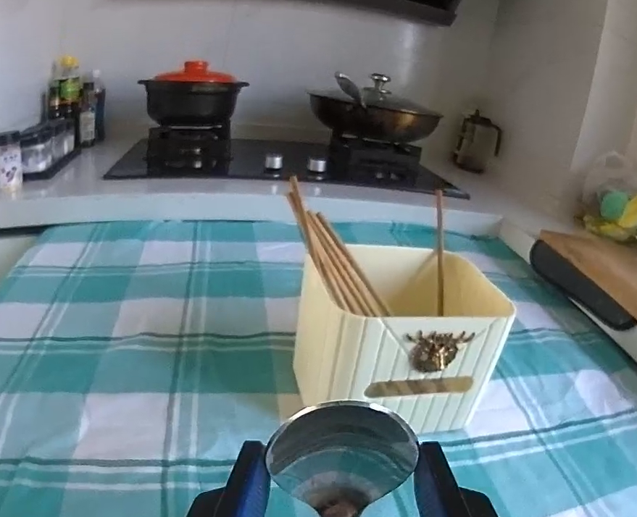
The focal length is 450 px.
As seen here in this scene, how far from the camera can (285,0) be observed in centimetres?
111.4

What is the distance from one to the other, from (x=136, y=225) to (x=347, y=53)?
831mm

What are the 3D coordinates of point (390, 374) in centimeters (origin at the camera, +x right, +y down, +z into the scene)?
(5.4, 8.6, 32.3)

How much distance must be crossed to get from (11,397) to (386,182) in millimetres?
796

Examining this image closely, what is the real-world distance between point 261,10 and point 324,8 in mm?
175

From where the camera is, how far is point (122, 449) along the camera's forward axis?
1.005 ft

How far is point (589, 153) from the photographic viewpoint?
36.43 inches

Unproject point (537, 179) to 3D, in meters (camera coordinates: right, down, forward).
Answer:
(0.559, -0.226, 1.057)

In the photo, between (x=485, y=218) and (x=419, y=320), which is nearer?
(x=419, y=320)

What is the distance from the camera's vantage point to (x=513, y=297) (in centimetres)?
64.5

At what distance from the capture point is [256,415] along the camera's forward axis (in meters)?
0.364

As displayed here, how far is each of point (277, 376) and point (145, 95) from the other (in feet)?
3.392

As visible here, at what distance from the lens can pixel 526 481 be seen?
0.320 m

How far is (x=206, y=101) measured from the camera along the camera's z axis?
89.5cm

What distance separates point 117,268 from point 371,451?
548 millimetres

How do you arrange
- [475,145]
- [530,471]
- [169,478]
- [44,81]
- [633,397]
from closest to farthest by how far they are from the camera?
[169,478], [530,471], [633,397], [44,81], [475,145]

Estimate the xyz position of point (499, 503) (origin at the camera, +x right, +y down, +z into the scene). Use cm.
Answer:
(14.6, 19.1, 29.7)

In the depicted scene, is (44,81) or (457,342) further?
(44,81)

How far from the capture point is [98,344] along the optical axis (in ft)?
1.389

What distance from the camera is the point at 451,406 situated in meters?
0.357

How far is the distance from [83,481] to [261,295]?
1.052ft

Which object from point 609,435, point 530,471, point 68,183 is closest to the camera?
point 530,471

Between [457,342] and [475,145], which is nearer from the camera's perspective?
[457,342]
